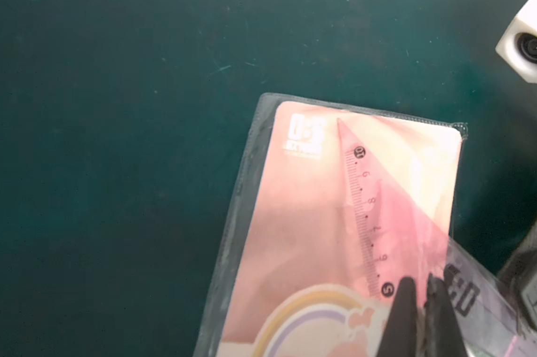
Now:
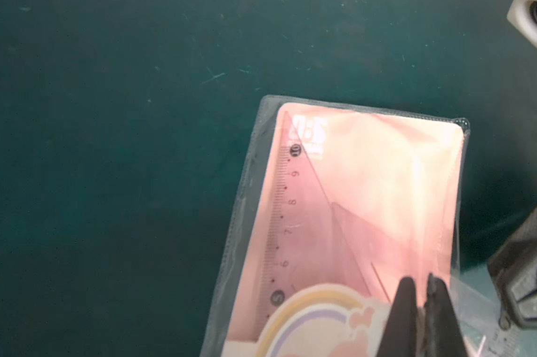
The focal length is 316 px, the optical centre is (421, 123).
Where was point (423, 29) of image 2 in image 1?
[428, 26]
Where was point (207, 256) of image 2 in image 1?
[212, 246]
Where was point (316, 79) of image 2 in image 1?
[322, 73]
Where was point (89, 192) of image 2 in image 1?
[96, 181]
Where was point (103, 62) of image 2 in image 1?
[110, 52]
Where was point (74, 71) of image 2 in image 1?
[81, 60]
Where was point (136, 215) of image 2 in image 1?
[142, 205]
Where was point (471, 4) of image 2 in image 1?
[475, 2]
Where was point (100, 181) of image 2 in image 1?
[106, 170]
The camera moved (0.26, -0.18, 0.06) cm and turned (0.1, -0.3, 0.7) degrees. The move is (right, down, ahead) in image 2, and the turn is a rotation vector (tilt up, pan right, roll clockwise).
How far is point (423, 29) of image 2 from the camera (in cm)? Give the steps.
Same point in image 1: (428, 26)
Lens distortion: small, but non-square pixels can throw off triangulation
Depth by eye ≈ 17.9 cm
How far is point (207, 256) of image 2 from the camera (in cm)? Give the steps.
Same point in image 1: (212, 246)
Lens distortion: small, but non-square pixels can throw off triangulation
Depth by eye ≈ 10.5 cm
